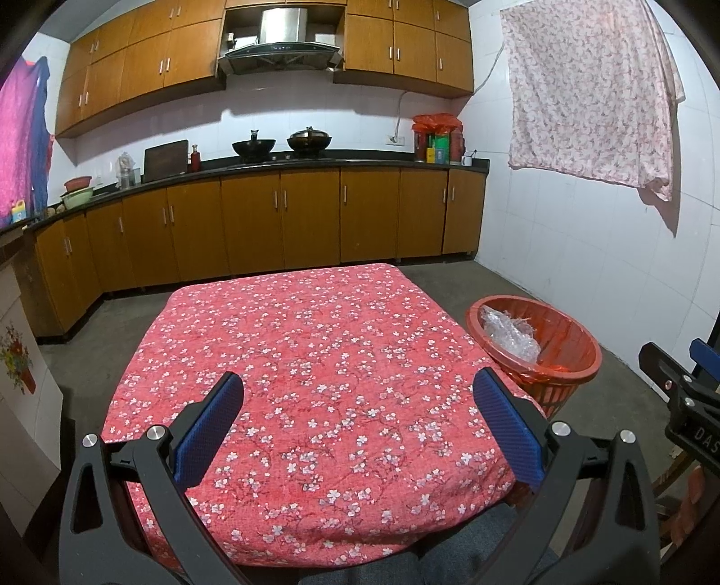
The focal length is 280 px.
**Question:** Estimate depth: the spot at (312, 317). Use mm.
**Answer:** 478 mm

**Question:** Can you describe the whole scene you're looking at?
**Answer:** I'm in a kitchen with wooden cabinets above and below a long dark counter, and a range hood over two dark pans. A table covered with a flowered cloth is in front of me, with a plastic basket on the floor beside it. Patterned fabric hangs on the white tiled wall to the right.

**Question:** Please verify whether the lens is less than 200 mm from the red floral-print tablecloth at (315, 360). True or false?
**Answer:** false

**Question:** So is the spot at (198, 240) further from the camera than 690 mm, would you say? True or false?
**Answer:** true

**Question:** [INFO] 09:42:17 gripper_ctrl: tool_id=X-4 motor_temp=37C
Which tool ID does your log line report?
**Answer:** X-4

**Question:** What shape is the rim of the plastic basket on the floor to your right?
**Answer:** Round

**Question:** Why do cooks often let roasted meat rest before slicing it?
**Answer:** Resting helps the meat hold on to its juices when it's cut.

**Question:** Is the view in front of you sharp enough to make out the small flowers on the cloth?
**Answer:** Yes, they're clearly visible

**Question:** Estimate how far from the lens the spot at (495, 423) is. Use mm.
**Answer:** 87 mm

